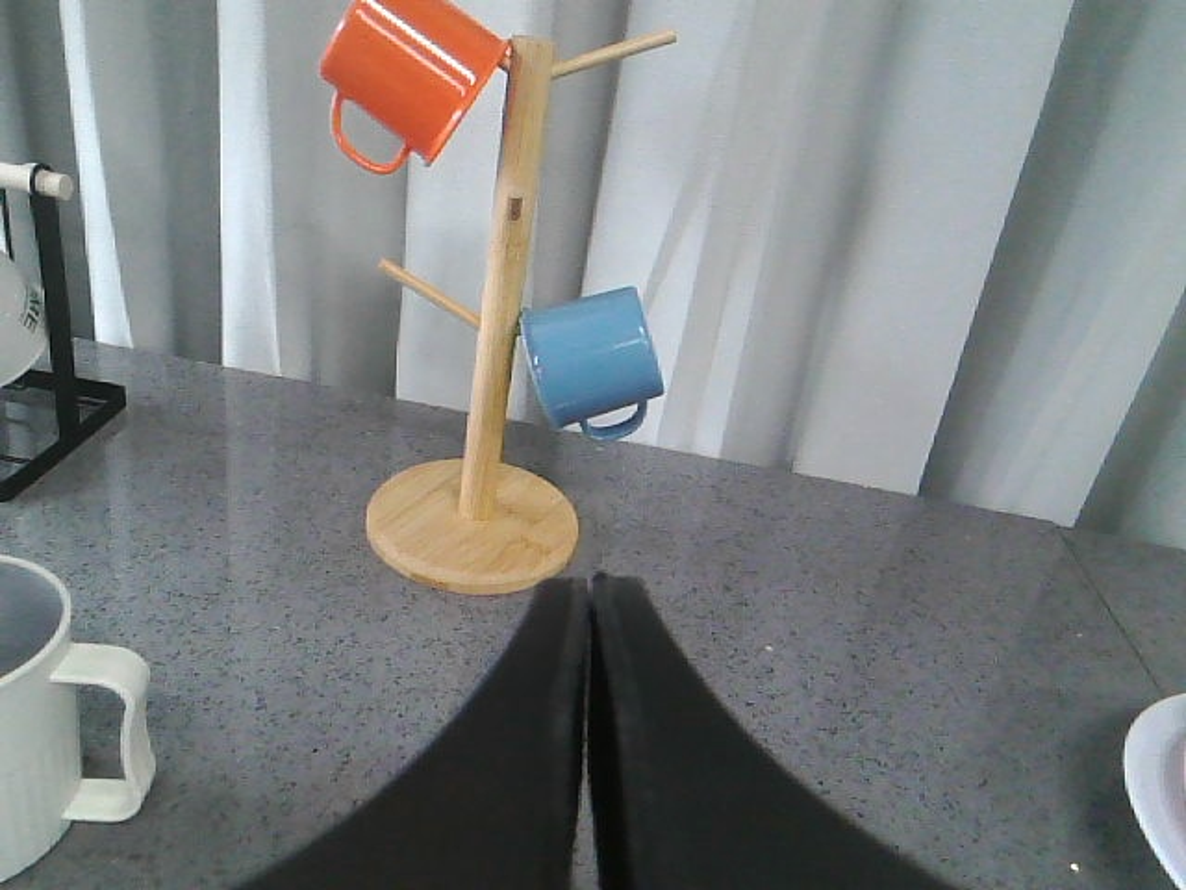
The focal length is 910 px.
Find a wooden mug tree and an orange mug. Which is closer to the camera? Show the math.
Wooden mug tree: pixel (471, 523), depth ≈ 55.6 cm
Orange mug: pixel (410, 60), depth ≈ 42.9 cm
Compare the depths: 42.9 < 55.6
Closer: orange mug
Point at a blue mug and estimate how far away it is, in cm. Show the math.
Location: (590, 351)
Edges: (534, 383), (655, 354)
Size in the image = √((655 − 534)² + (383 − 354)²) = 124 px
True size ≈ 6.8 cm
Distance = focal length × true size ÷ size in the image = 910 × 6.8 ÷ 124 = 49.9 cm
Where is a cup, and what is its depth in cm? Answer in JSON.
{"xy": [47, 796], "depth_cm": 33.4}
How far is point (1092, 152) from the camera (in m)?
0.583
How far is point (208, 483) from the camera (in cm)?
56.9
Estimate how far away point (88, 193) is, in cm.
65.7
